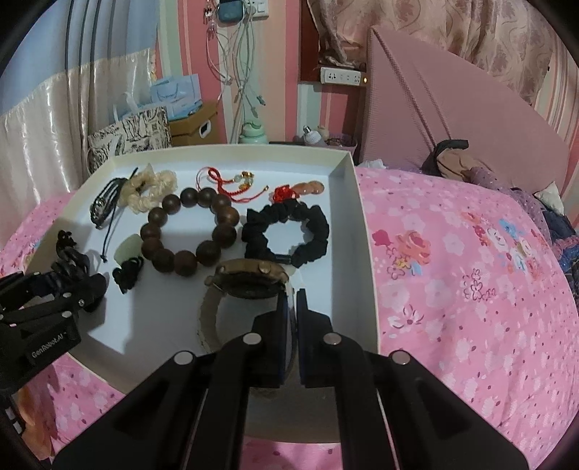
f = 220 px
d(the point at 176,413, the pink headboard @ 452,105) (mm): 1011
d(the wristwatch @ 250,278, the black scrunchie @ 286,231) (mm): 73
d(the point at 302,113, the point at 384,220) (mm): 739
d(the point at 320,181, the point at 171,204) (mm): 153
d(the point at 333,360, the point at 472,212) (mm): 254
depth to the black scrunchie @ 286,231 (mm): 185
